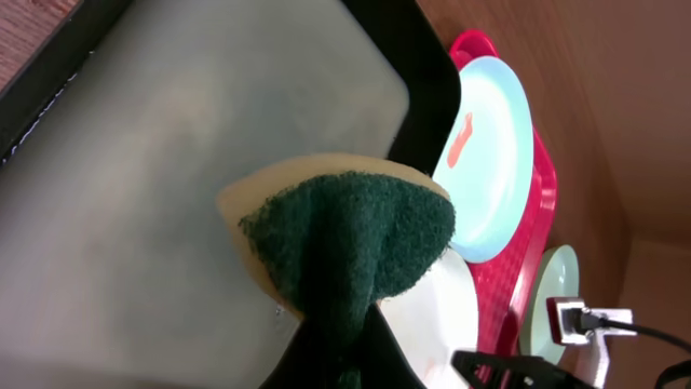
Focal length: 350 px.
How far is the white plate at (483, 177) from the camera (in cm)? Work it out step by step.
Actual span ≈ 18.5 cm
Opposite edges: (462, 256), (510, 69)
Span in pixels = sqrt((510 - 462)^2 + (256 - 69)^2) = 193 px
Depth = focal length * actual span / span in pixels = 350 * 18.5 / 193 = 33.5 cm
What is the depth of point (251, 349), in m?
0.200
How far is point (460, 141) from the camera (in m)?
0.319
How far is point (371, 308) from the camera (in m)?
0.086
